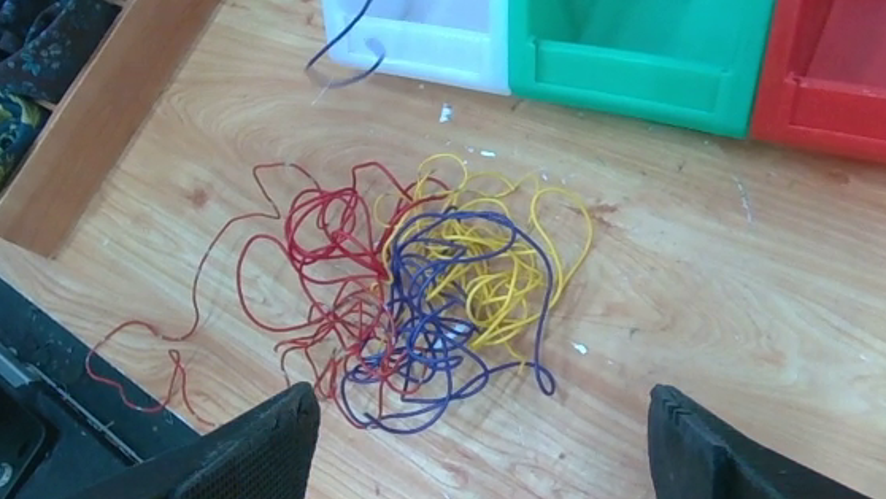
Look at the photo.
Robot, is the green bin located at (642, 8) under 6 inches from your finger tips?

no

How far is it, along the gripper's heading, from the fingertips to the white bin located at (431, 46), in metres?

Around 0.259 metres forward.

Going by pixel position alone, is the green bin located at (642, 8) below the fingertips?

No.

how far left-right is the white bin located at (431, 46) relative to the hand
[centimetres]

Something like 3.8 centimetres to the left.

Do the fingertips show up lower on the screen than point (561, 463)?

No.

